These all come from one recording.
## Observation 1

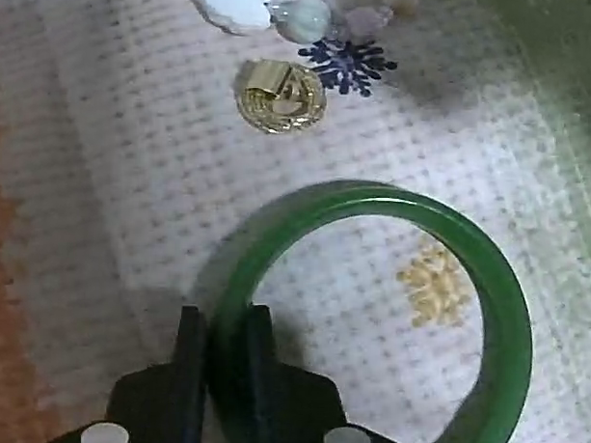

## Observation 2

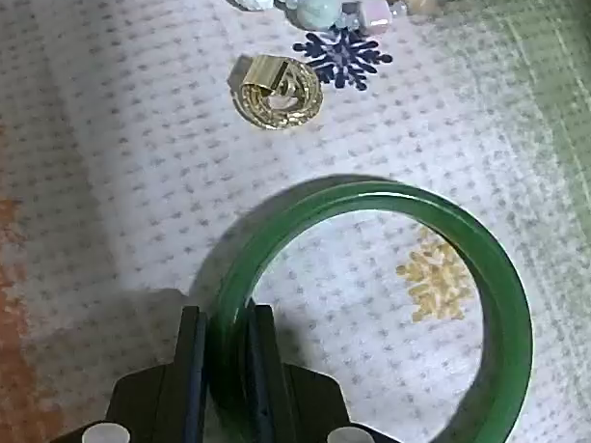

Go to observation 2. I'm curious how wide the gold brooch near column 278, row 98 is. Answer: 2.2 centimetres
